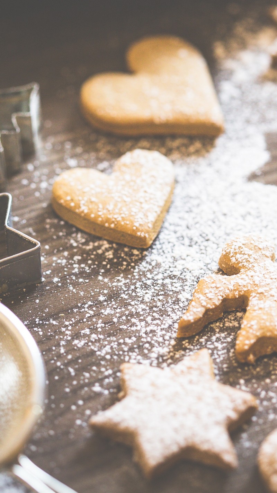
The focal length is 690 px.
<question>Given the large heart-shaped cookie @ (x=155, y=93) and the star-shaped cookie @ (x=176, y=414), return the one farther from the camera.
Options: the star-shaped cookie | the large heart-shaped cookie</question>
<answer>the large heart-shaped cookie</answer>
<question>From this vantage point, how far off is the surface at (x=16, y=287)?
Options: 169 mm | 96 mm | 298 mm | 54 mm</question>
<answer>298 mm</answer>
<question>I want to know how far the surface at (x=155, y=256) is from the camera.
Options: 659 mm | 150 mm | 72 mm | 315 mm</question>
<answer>315 mm</answer>
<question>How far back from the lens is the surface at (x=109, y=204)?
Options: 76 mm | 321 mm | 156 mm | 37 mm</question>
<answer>321 mm</answer>
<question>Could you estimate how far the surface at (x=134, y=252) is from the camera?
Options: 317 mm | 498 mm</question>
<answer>317 mm</answer>
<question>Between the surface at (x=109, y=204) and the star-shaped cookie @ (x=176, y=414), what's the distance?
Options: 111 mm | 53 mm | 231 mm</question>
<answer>111 mm</answer>
